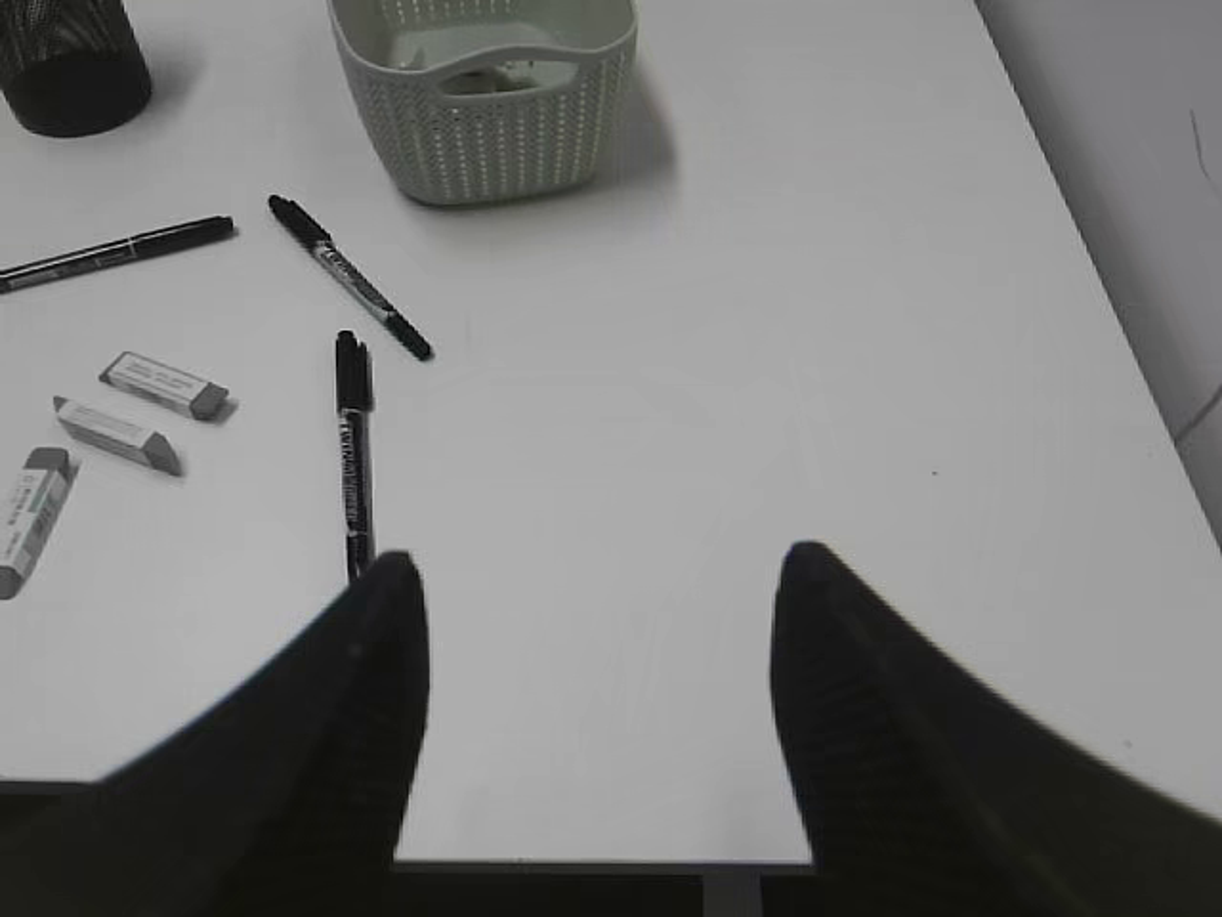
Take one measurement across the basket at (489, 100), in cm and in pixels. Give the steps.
True size ≈ 13.2 cm
Edge pixels: (356, 102), (619, 102)
Size in the image = 619 - 356 = 263 px
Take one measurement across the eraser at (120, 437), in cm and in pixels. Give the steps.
True size ≈ 5.5 cm
Edge pixels: (57, 414), (177, 458)
Size in the image = sqrt((177 - 57)^2 + (458 - 414)^2) = 128 px
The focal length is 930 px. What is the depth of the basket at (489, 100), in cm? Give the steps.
Distance from the camera = focal length * true size / size in the image = 930 * 13.2 / 263 = 46.7 cm
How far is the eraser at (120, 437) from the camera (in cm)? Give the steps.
Distance from the camera = focal length * true size / size in the image = 930 * 5.5 / 128 = 40.0 cm
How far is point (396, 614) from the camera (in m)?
0.102
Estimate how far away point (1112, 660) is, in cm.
36.8
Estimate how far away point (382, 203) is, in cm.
51.5
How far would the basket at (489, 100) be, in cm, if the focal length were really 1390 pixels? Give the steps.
Distance from the camera = focal length * true size / size in the image = 1390 * 13.2 / 263 = 69.8 cm
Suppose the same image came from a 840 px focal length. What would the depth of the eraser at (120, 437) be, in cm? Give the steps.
Distance from the camera = focal length * true size / size in the image = 840 * 5.5 / 128 = 36.1 cm
